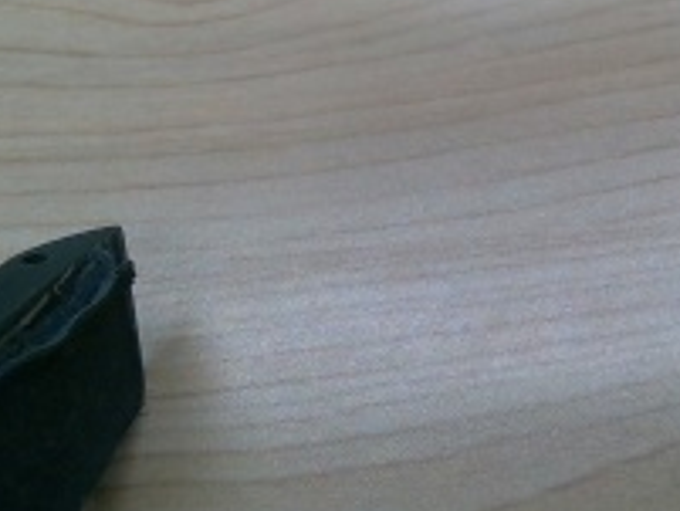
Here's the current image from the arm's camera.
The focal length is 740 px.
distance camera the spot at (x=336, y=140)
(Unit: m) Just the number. 0.145
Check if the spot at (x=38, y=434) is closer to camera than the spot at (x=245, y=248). Yes
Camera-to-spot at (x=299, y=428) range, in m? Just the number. 0.125
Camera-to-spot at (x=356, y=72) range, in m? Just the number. 0.150
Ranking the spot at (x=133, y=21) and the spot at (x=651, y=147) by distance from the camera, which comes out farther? spot at (x=133, y=21)
